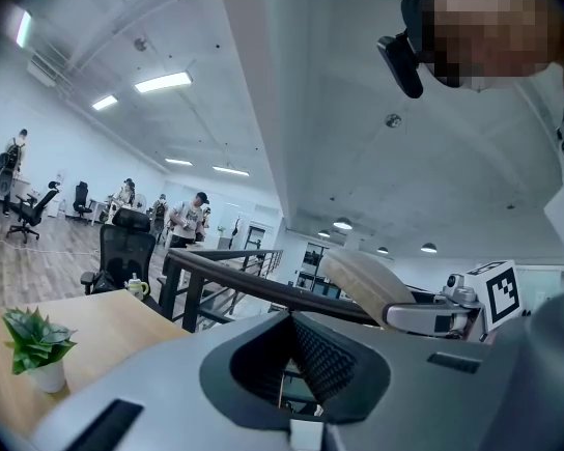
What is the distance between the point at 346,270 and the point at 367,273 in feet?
0.085

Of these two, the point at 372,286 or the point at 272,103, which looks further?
the point at 272,103

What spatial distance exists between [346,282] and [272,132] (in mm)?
1568

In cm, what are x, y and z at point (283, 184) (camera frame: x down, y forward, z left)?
(-68.3, 253.4, -2.1)

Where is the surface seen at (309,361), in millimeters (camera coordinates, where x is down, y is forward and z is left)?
(81, 73, -15)

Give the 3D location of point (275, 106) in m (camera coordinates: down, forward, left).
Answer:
(-0.949, 1.089, 0.068)

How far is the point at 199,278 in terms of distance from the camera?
649mm

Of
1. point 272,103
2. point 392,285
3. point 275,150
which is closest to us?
point 392,285

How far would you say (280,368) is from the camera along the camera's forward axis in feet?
0.256

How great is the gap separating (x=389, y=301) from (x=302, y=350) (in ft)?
0.408

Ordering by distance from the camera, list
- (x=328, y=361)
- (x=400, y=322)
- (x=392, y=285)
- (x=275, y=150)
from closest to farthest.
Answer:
(x=328, y=361), (x=400, y=322), (x=392, y=285), (x=275, y=150)

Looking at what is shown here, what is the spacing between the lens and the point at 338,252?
20.1 centimetres

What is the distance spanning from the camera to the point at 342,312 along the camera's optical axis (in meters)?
0.570

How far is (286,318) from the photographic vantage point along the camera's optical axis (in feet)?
0.299

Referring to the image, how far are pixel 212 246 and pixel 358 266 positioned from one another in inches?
95.87

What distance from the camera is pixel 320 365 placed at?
0.064 m

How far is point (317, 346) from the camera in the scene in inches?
2.69

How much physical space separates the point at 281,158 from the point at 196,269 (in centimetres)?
158.5

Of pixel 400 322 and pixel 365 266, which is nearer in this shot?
pixel 400 322

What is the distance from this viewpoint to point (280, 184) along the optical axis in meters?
2.566

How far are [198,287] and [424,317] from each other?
78.2cm

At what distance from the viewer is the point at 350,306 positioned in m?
0.583
